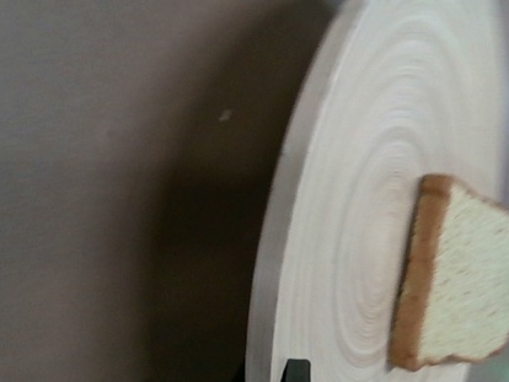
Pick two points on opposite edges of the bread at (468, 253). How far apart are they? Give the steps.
Physical span ~ 10.6 cm
Opposite edges: (448, 359), (480, 195)
Apparent span = sqrt((480 - 448)**2 + (359 - 195)**2) = 167 px
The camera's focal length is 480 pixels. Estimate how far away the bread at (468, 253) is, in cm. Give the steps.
Distance = focal length * physical span / apparent span = 480 * 10.6 / 167 = 30.5 cm
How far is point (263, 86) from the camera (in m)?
0.20
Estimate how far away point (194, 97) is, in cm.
16.7
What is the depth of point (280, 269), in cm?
12.5
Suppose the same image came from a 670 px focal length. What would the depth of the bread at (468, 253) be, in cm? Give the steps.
Distance = focal length * physical span / apparent span = 670 * 10.6 / 167 = 42.5 cm
